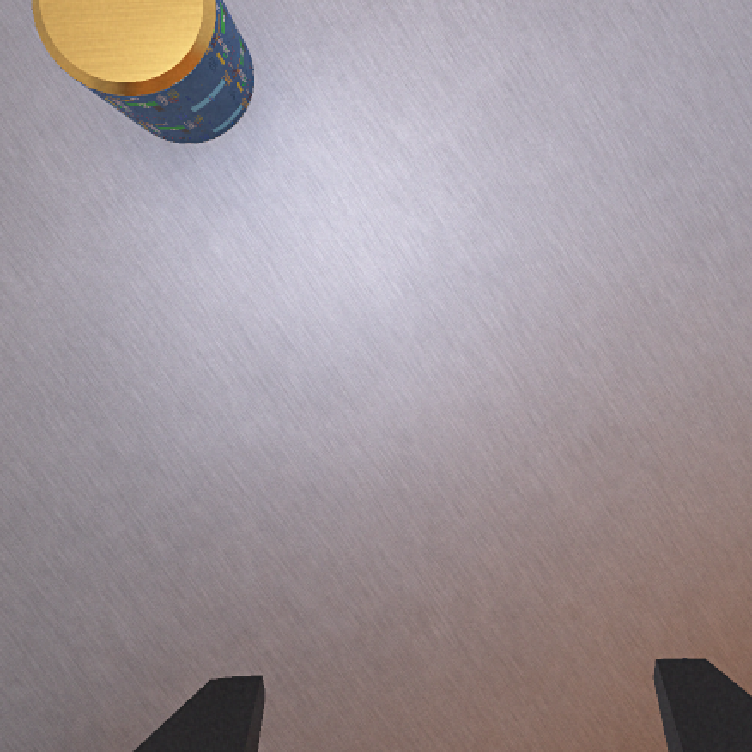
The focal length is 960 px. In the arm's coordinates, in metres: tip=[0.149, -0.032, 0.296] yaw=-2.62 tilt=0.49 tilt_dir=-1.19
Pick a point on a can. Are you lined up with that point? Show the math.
Can: pixel (146, 40)
Where the gripper would land: (400, 401)
Error right in the image ≈ -0.091 m
Error up in the image ≈ 0.151 m
Image right, in the arm's axes = (cos(yaw), sin(yaw)) = (cos(-2.62), sin(-2.62)) = (-0.867, -0.498)
Image up, in the arm's axes = (-sin(yaw), cos(yaw)) = (0.498, -0.867)
Move = error right × image right + error up × image up = -0.091 × (-0.867, -0.498) + 0.151 × (0.498, -0.867) = (0.154, -0.086) m
New position = tip + move = (0.149, -0.032) + (0.154, -0.086) = (0.303, -0.118) m
Length of the move = √(0.154² + (-0.086)²) = 0.176 m
Lined up (within 0.02 m)? 0.176 ≥ 0.02, so no
